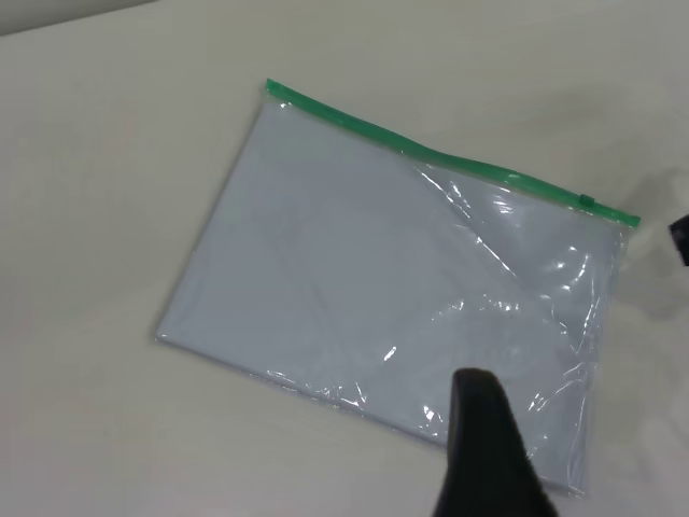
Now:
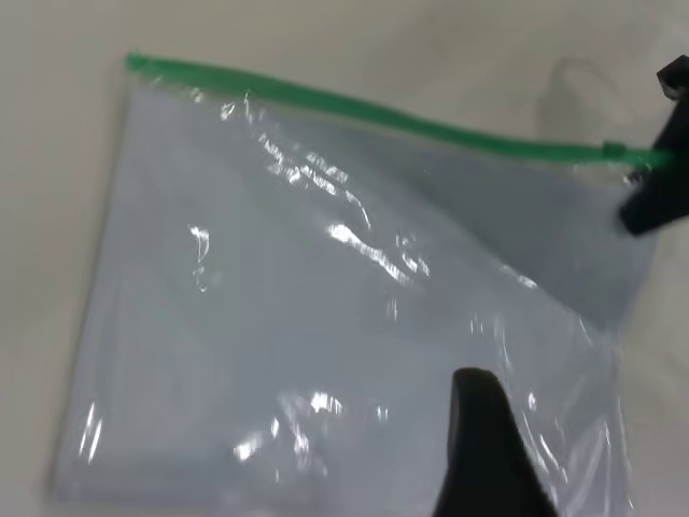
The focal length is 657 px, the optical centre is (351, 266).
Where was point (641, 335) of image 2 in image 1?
[609, 366]
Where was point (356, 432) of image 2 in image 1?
[365, 386]
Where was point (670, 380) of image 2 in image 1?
[626, 406]
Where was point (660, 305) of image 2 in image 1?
[629, 347]
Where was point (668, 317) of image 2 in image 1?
[634, 357]
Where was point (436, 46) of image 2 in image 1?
[487, 119]
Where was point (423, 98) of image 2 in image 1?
[469, 153]
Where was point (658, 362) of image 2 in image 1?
[619, 390]
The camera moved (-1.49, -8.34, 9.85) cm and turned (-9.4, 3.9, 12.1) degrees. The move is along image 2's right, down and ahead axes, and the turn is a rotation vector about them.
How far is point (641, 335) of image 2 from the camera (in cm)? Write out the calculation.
In image 1: (609, 366)
Lens distortion: small
With the camera's turn undone = (609, 366) rotated by (9.4, -3.9, -12.1) degrees = (561, 207)
Disparity in y = 207 - 335 = -128 px
Pixels from centre = 207 - 266 = -59 px
Depth = (focal length * move down - pixels from centre * move ahead) / disparity = (657 * (-8.34) - (-59) * 9.85) / (-128) = (-5479.38 - (-581.15)) / (-128) = -4898.23 / (-128) = 38.3 cm
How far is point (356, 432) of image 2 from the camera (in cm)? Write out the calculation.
In image 1: (365, 386)
Lens distortion: small
With the camera's turn undone = (365, 386) rotated by (9.4, -3.9, -12.1) degrees = (334, 277)
Disparity in y = 277 - 432 = -155 px
Pixels from centre = 277 - 266 = 11 px
Depth = (focal length * move down - pixels from centre * move ahead) / disparity = (657 * (-8.34) - 11 * 9.85) / (-155) = (-5479.38 - 108.35) / (-155) = -5587.73 / (-155) = 36.0 cm
